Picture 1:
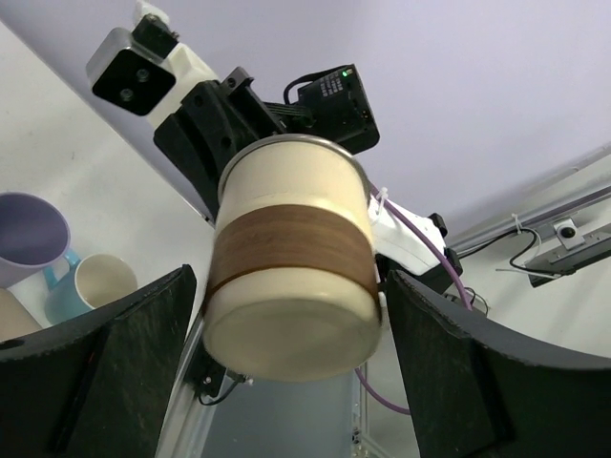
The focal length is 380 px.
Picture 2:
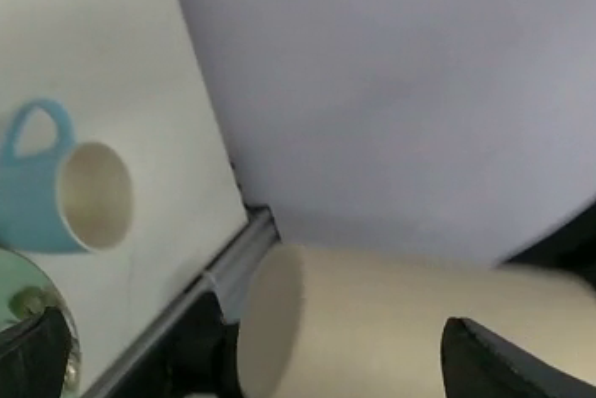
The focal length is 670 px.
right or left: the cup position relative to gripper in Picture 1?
left

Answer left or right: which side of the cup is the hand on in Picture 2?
right

